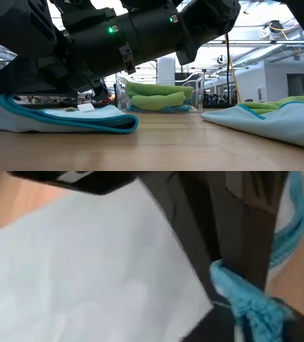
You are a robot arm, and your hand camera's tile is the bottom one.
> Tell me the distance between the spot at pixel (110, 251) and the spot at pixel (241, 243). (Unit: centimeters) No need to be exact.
13 cm
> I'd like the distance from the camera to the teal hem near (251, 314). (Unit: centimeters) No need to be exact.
9 cm
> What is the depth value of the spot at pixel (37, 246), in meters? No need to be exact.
0.26 m
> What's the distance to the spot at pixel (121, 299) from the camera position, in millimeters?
199 mm
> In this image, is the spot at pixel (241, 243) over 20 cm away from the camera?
no
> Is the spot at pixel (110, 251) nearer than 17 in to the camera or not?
yes
